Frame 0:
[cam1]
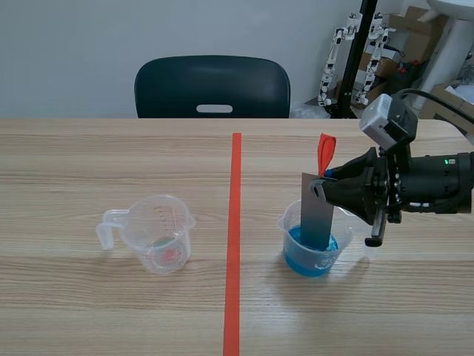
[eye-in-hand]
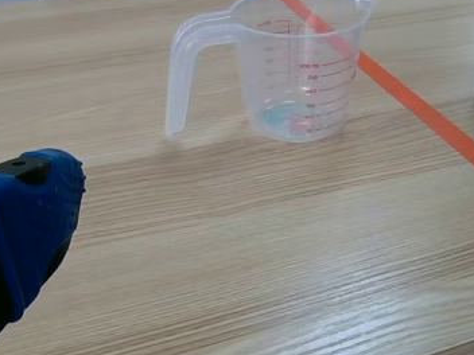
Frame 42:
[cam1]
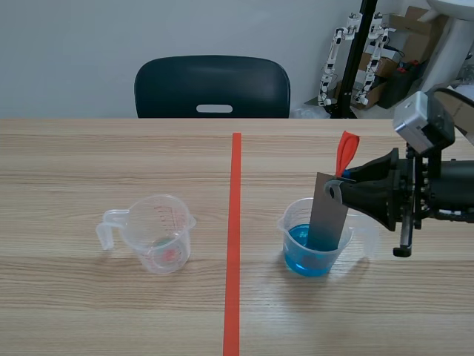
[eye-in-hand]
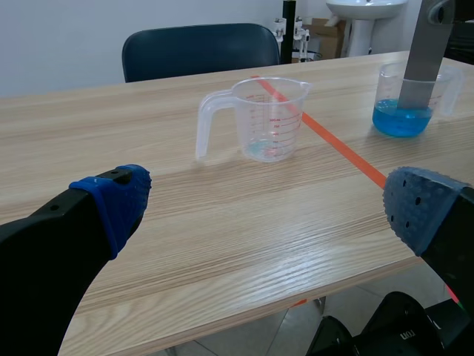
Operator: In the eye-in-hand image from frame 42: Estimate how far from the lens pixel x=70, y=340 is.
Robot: 198mm
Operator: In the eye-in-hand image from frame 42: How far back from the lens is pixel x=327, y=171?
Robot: 360mm
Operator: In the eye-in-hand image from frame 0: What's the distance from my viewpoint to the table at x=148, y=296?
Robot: 265mm
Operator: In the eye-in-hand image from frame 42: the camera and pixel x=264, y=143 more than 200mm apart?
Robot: yes
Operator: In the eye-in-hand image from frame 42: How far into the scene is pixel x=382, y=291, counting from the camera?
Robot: 1002mm
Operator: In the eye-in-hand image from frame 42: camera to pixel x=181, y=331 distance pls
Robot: 202mm
